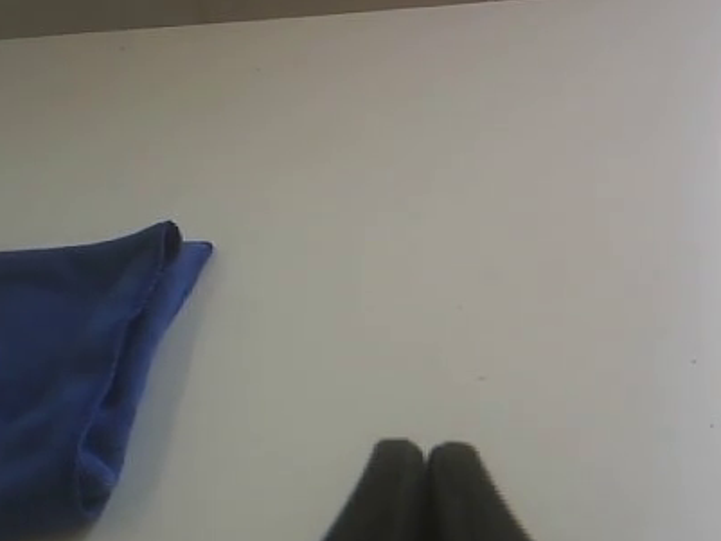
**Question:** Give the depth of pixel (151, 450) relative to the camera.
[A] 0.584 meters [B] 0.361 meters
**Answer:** B

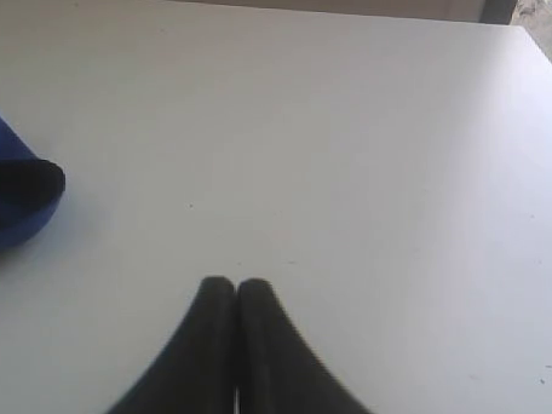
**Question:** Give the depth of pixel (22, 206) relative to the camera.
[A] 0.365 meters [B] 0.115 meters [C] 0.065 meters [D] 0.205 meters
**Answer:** A

